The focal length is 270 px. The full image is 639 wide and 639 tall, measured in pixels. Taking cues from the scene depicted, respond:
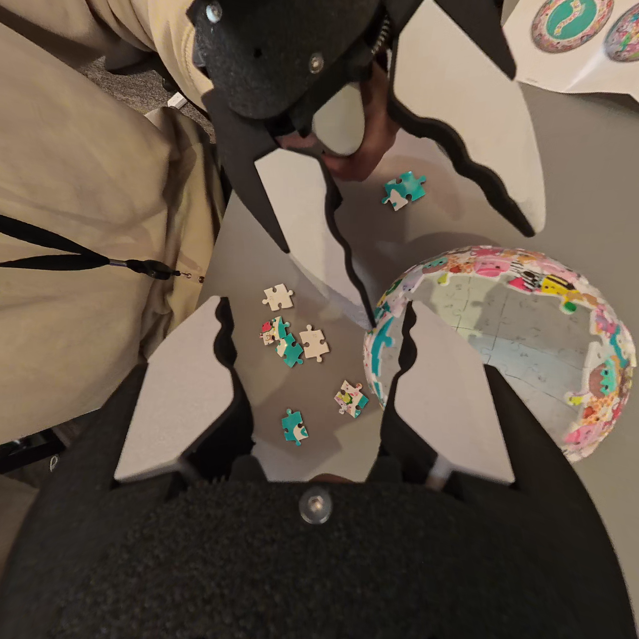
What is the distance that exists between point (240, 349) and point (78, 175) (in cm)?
23.4

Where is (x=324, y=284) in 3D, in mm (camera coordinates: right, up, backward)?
(2, 17, -126)

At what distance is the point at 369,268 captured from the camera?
260 millimetres

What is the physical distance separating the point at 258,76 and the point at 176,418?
12.4 cm

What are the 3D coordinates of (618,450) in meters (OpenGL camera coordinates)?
(0.213, -0.093, -0.191)

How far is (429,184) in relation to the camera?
236 millimetres

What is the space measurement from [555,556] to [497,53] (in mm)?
140

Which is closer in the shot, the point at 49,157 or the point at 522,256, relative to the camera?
the point at 522,256

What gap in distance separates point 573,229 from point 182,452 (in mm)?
274

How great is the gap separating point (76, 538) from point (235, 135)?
13.4cm

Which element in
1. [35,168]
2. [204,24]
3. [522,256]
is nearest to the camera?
[204,24]

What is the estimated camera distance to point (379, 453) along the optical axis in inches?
10.09

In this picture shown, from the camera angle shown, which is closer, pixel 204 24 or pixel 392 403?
pixel 392 403

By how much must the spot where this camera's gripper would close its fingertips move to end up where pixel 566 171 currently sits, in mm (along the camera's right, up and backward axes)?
(183, 99, -55)

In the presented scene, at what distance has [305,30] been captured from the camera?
9.6 cm

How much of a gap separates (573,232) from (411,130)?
0.17m

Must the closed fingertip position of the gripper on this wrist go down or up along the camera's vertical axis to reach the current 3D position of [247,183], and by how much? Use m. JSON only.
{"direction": "up", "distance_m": 0.050}

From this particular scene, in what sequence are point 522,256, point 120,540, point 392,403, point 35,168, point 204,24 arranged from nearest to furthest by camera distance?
1. point 120,540
2. point 392,403
3. point 204,24
4. point 522,256
5. point 35,168

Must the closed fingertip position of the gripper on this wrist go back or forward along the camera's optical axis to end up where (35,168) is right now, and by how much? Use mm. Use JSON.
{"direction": "forward", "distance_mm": 93}

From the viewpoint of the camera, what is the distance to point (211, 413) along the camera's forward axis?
0.07 meters

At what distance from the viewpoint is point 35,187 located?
0.782 feet

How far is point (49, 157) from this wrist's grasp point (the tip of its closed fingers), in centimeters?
29.7

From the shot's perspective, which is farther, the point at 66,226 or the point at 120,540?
the point at 66,226

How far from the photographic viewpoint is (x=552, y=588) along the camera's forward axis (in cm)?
4.3

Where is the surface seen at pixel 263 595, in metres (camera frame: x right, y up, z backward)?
(-0.008, -0.040, -0.039)

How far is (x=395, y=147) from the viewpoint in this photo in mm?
246

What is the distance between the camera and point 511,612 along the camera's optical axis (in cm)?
3.8
